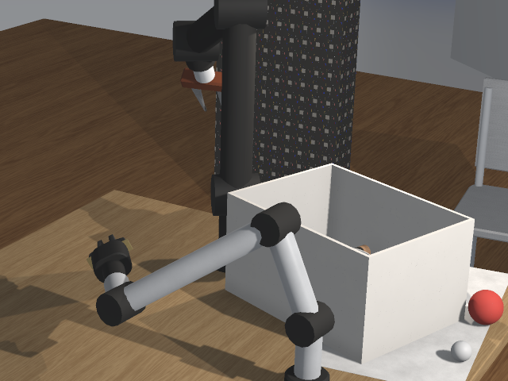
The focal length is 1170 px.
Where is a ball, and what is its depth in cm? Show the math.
Location: (461, 351)
Edge pixels: (461, 340), (461, 361)
Size in pixels = 361 - 340 = 21 px
Real size ≈ 3.8 cm
Depth = focal length · real size / size in pixels = 1170 · 3.8 / 21 = 211.7 cm
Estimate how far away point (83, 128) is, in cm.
604.6
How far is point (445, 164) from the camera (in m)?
5.701
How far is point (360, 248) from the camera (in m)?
2.481
